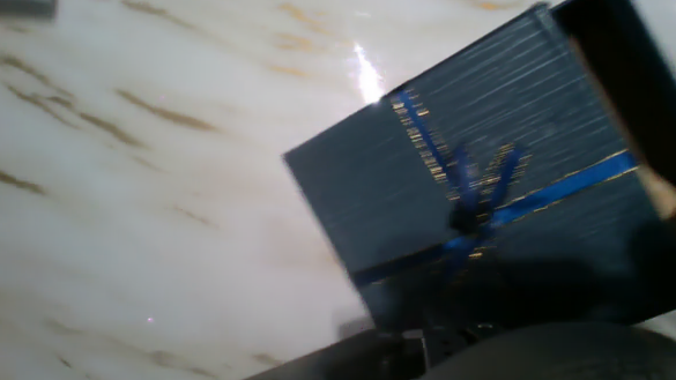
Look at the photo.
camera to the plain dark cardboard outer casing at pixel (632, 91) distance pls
11.5 inches
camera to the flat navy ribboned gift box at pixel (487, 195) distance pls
9.7 inches
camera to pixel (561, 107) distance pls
9.1 inches
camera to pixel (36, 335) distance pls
14.3 inches
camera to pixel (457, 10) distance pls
13.1 inches
